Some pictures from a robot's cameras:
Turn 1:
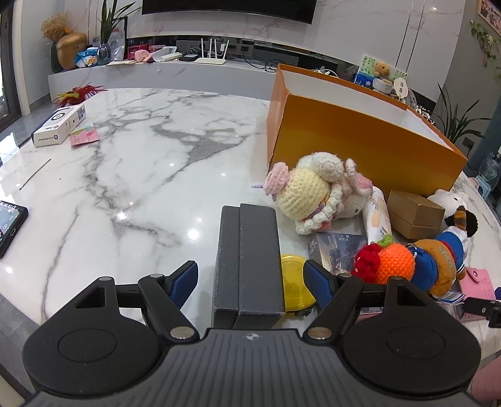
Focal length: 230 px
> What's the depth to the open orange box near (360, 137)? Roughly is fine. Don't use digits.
Two hundred two millimetres.
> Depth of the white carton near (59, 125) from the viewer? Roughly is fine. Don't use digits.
Two hundred forty-six millimetres.
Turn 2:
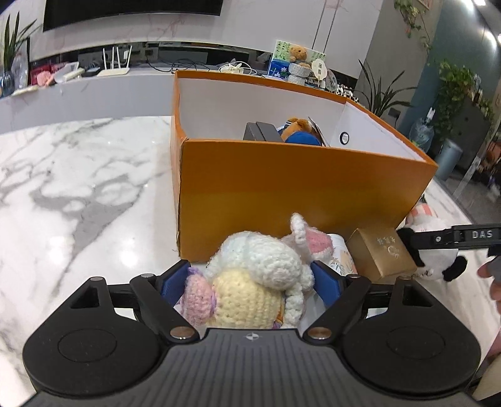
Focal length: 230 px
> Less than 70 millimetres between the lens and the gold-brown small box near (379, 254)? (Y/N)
N.
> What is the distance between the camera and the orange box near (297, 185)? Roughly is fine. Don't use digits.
One hundred forty-one millimetres.
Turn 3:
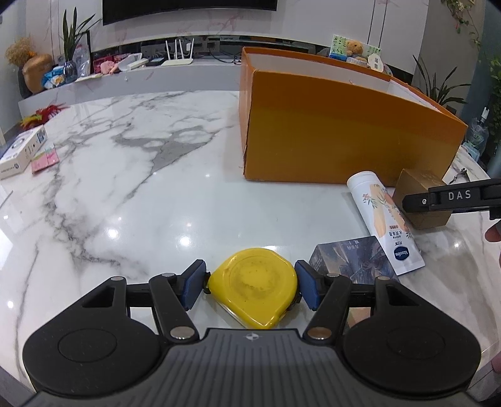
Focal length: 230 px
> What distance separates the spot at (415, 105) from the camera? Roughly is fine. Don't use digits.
One hundred fifty-seven millimetres.
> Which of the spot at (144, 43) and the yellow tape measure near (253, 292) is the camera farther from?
The spot at (144, 43).
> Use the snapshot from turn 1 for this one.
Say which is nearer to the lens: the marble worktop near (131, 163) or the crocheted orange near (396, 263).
The crocheted orange.
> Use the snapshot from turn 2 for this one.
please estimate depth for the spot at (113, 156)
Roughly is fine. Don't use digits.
Two hundred forty-seven millimetres.
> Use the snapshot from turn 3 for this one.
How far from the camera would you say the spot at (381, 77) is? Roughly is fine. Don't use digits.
Two hundred ninety-five millimetres.
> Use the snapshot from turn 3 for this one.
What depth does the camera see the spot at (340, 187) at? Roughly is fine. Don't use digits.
Two hundred seventeen millimetres.
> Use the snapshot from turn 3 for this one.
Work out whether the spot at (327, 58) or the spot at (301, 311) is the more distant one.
The spot at (327, 58).
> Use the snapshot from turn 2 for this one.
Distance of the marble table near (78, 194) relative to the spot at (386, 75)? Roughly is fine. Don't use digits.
One thousand eight hundred eighty-four millimetres.
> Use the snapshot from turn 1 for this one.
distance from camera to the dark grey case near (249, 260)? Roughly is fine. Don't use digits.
One hundred four millimetres.
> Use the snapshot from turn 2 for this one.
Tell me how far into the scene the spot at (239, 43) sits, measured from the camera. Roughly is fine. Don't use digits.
One thousand sixty-eight millimetres.
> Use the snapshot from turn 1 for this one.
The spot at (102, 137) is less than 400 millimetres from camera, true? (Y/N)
Y.
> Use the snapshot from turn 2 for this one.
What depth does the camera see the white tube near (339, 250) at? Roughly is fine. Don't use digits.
One hundred seventy millimetres.
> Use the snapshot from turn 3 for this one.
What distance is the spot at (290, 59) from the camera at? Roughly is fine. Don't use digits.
Two hundred eighty-one millimetres.
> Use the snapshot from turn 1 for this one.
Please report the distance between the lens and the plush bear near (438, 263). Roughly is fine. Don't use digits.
One hundred forty-two millimetres.
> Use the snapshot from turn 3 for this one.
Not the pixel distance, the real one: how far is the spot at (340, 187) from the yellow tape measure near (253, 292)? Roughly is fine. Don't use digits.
One hundred forty-seven millimetres.
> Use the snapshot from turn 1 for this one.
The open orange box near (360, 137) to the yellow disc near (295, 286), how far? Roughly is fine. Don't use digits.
One hundred fifty-two millimetres.
